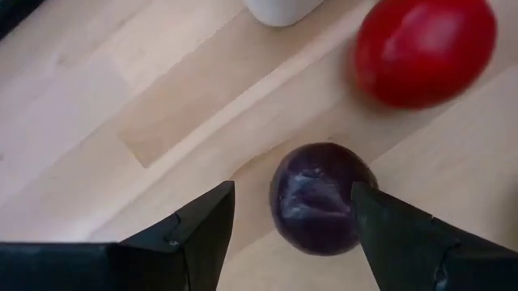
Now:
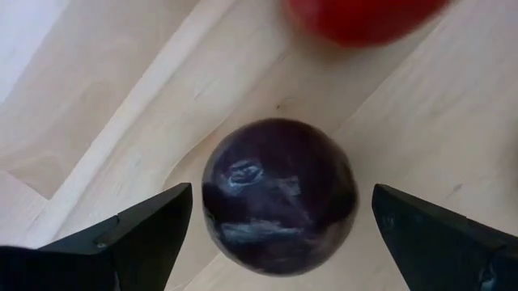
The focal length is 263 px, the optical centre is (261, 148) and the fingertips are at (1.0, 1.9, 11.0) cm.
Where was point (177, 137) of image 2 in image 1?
[252, 142]
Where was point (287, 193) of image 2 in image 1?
[334, 189]
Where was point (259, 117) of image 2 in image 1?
[317, 141]
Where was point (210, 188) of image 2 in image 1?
[283, 178]
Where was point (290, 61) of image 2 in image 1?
[342, 110]
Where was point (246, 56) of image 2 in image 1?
[312, 99]
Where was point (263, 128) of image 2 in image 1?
[324, 146]
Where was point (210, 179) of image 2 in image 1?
[286, 172]
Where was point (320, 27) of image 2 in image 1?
[373, 89]
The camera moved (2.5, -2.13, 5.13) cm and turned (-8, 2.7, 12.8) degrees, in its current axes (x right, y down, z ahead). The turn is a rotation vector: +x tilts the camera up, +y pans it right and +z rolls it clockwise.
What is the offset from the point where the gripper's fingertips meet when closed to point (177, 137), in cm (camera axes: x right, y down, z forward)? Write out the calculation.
In image 1: (252, 142)
Lens distortion: small
With the camera's turn undone = (252, 142) rotated by (8, -2.7, -12.8) degrees = (234, 109)
Parallax in x = 234 - 177 = 57 px
Pixels from centre = 234 - 261 = -27 px
Depth = (focal length * move right - pixels from centre * move ahead) / parallax = (263 * 2.5 - (-27) * 5.13) / 57 = (657.5 - (-138.51)) / 57 = 796.01 / 57 = 14.0 cm
Right of the camera = (x - centre x) * depth / focal length = (177 - 261) * 14.0 / 263 = -4.5 cm
Down from the camera = (y - centre y) * depth / focal length = (137 - 148) * 14.0 / 263 = -0.6 cm
From the fingertips = (right, down, depth) - fingertips = (-4.5, -0.6, 14.0) - (1.0, 1.9, 11.0) = (-5.5, -2.5, 3.0) cm
Between the fingers? no
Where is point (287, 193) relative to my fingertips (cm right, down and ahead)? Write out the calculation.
In image 1: (334, 189)
Lens distortion: small
With the camera's turn undone = (334, 189) rotated by (8, -2.7, -12.8) degrees = (323, 137)
Parallax in y = 137 - 193 = -56 px
Pixels from centre = 137 - 148 = -11 px
Depth = (focal length * move down - pixels from centre * move ahead) / parallax = (263 * (-2.13) - (-11) * 5.13) / (-56) = (-560.19 - (-56.43)) / (-56) = -503.76 / (-56) = 9.0 cm
Right of the camera = (x - centre x) * depth / focal length = (287 - 261) * 9.0 / 263 = 0.9 cm
Down from the camera = (y - centre y) * depth / focal length = (193 - 148) * 9.0 / 263 = 1.5 cm
From the fingertips = (right, down, depth) - fingertips = (0.9, 1.5, 9.0) - (1.0, 1.9, 11.0) = (-0.1, -0.4, -2.0) cm
Between the fingers? maybe
